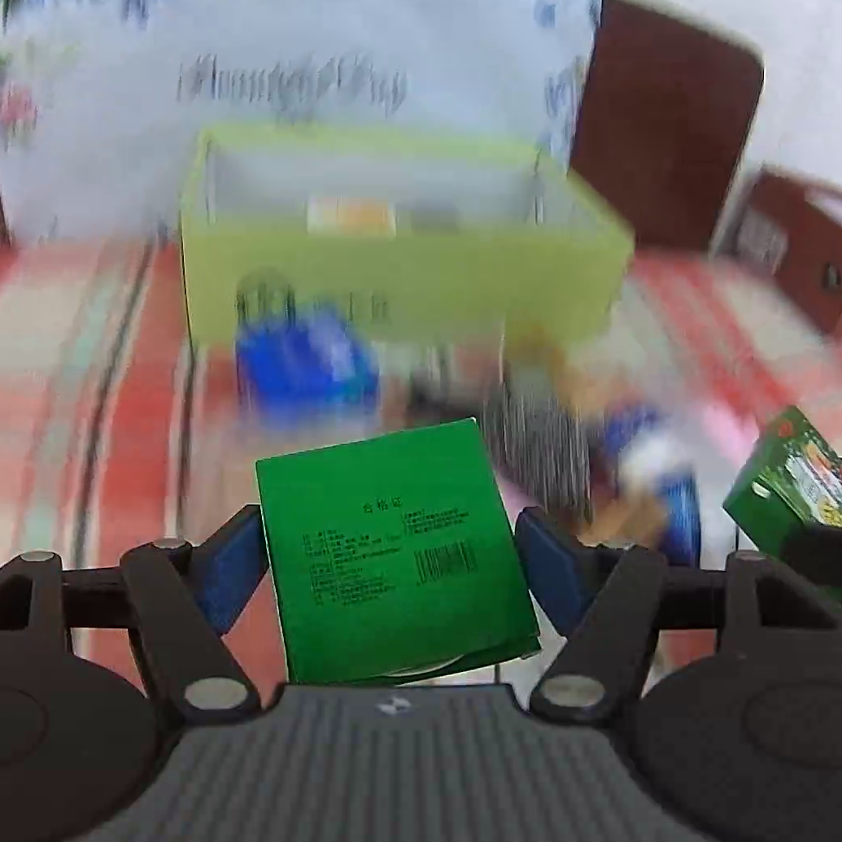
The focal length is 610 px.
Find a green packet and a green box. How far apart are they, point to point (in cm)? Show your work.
Green packet: pixel (390, 540), depth: about 13.3 cm
Green box: pixel (489, 236), depth: about 33.7 cm
Difference across the image: about 12.8 cm
Depth difference = 33.7 - 13.3 = 20.4 cm
Total distance = sqrt(difference across the image^2 + depth difference^2) = sqrt(12.8^2 + 20.4^2) = 24.1 cm
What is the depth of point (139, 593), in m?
0.081
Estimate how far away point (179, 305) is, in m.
0.388
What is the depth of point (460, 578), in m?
0.128
